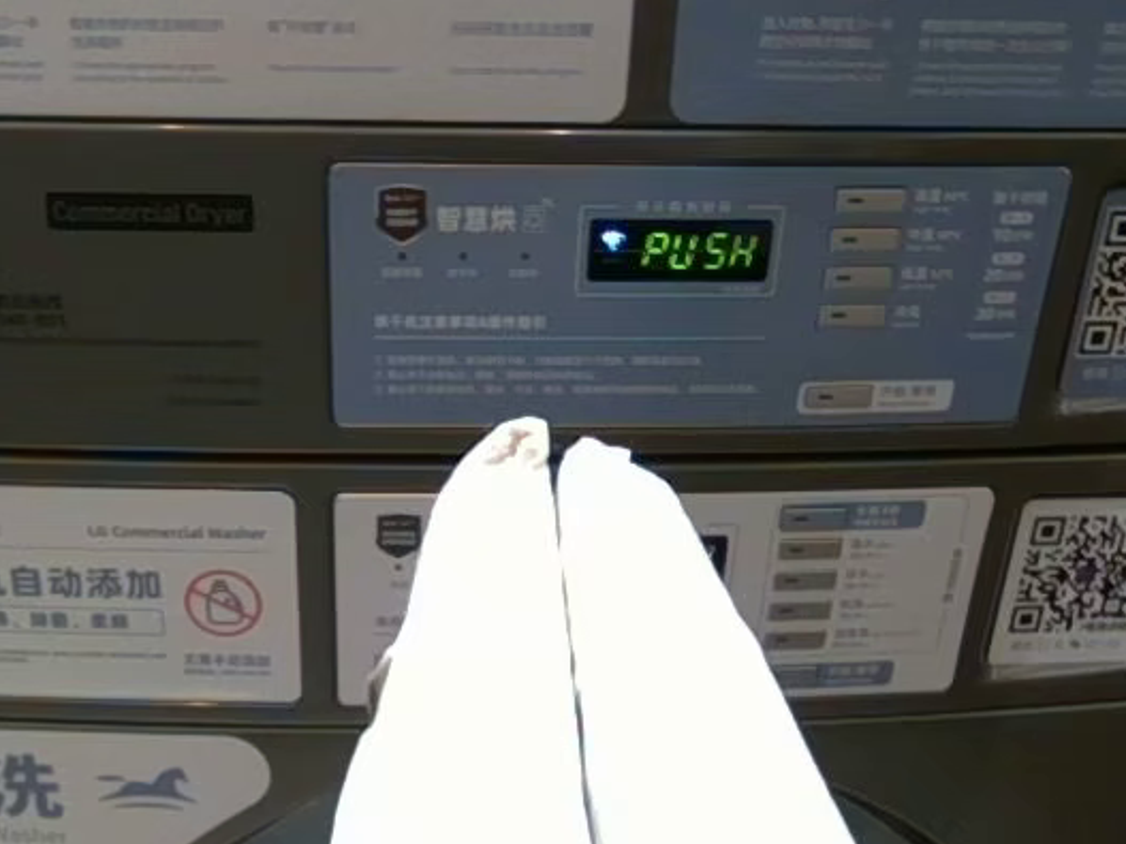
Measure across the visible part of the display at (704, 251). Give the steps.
True size ≈ 7.0 cm
Endpoints: (588, 251), (772, 251)
Size in pixels = 772 − 588 = 184 px
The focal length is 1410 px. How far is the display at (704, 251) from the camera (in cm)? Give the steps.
Depth = focal length × true size / size in pixels = 1410 × 7.0 / 184 = 53.6 cm
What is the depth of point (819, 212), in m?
0.52
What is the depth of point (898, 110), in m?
0.51
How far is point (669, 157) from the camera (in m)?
0.51
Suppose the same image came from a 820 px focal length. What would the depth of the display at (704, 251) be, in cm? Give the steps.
Depth = focal length × true size / size in pixels = 820 × 7.0 / 184 = 31.2 cm
